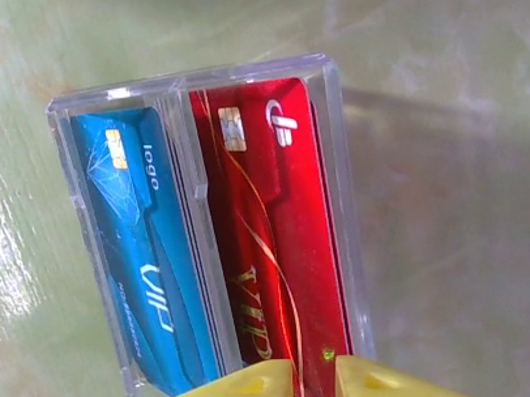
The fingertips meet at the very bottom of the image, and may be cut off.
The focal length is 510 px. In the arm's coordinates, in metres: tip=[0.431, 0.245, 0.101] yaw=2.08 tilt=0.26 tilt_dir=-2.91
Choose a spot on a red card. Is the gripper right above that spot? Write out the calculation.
Red card: at (269, 247)
Where the gripper would land: (304, 310)
Offset right in the image: about -0.008 m
Offset up in the image: about 0.014 m
Image right, in the arm's axes = (cos(yaw), sin(yaw)) = (cos(2.08), sin(2.08)) = (-0.487, 0.873)
Image up, in the arm's axes = (-sin(yaw), cos(yaw)) = (-0.873, -0.487)
Move = offset right * image right + offset up * image up = -0.008 * (-0.487, 0.873) + 0.014 * (-0.873, -0.487) = (-0.008, -0.014) m
Target = tip + move = (0.431, 0.245) + (-0.008, -0.014) = (0.423, 0.231) m
Distance to move = sqrt((-0.008)^2 + (-0.014)^2) = 0.016 m
Lined up (within 0.02 m)? 0.016 < 0.02, so yes
